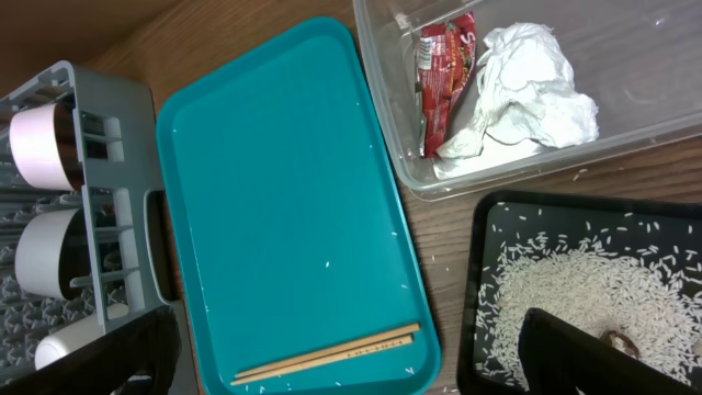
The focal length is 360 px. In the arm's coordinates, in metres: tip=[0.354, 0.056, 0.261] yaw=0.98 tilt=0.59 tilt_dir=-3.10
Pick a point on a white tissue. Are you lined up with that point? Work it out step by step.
White tissue: pixel (532, 108)
Going straight down, the gripper lands at: (452, 242)
Error right in the image ≈ 0.069 m
Error up in the image ≈ 0.116 m
Image right, in the arm's axes = (cos(yaw), sin(yaw)) = (cos(0.98), sin(0.98)) = (0.557, 0.830)
Image up, in the arm's axes = (-sin(yaw), cos(yaw)) = (-0.830, 0.557)
Move = error right × image right + error up × image up = 0.069 × (0.557, 0.830) + 0.116 × (-0.830, 0.557) = (-0.058, 0.122) m
Target = tip + move = (0.354, 0.056) + (-0.058, 0.122) = (0.296, 0.178) m
Length of the move = √((-0.058)² + 0.122²) = 0.135 m
Lined up (within 0.02 m)? 0.135 ≥ 0.02, so no
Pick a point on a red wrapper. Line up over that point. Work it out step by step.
Red wrapper: pixel (446, 40)
Going straight down, the gripper lands at: (452, 242)
Error right in the image ≈ 0.000 m
Error up in the image ≈ 0.189 m
Image right, in the arm's axes = (cos(yaw), sin(yaw)) = (cos(0.98), sin(0.98)) = (0.557, 0.830)
Image up, in the arm's axes = (-sin(yaw), cos(yaw)) = (-0.830, 0.557)
Move = error right × image right + error up × image up = 0.000 × (0.557, 0.830) + 0.189 × (-0.830, 0.557) = (-0.157, 0.105) m
Target = tip + move = (0.354, 0.056) + (-0.157, 0.105) = (0.197, 0.161) m
Length of the move = √((-0.157)² + 0.105²) = 0.189 m
Lined up already (within 0.02 m)? 0.189 ≥ 0.02, so no
